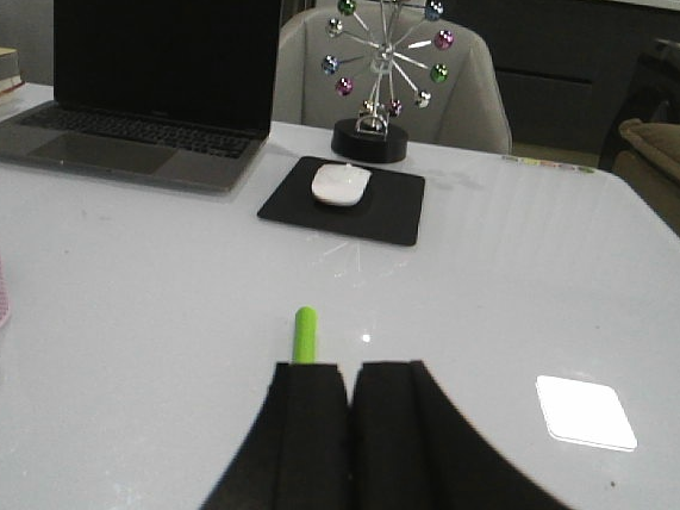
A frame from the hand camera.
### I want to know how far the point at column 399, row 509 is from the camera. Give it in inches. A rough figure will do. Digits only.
3

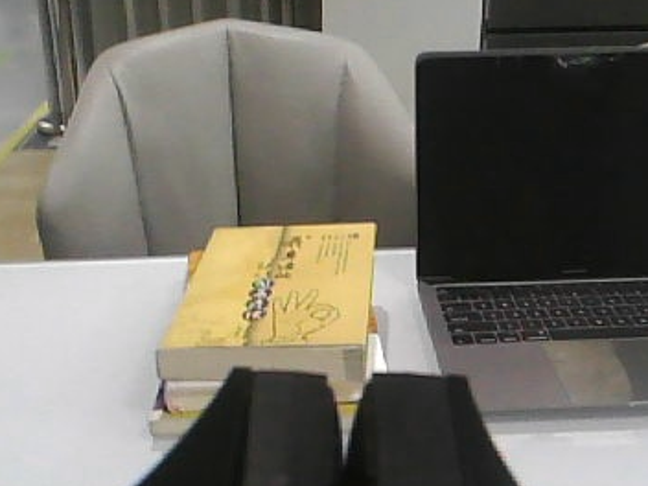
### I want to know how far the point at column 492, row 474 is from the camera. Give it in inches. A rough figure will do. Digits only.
4

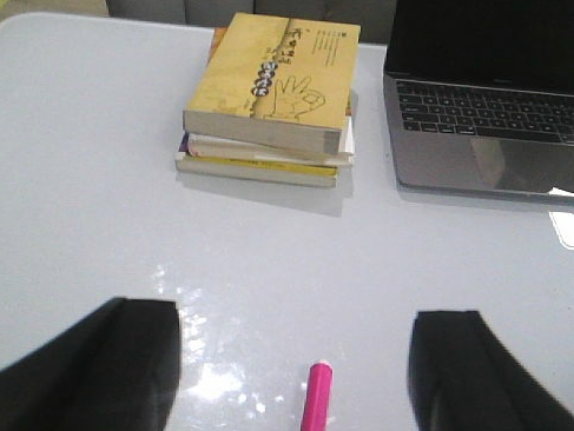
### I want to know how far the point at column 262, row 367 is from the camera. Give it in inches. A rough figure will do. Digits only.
16

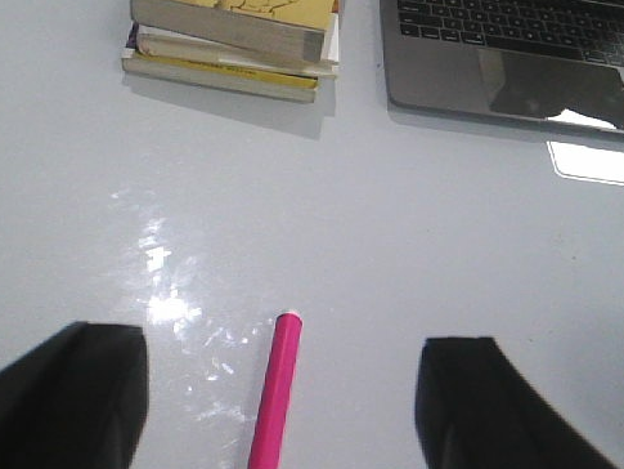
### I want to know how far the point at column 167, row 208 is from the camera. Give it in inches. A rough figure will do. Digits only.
17

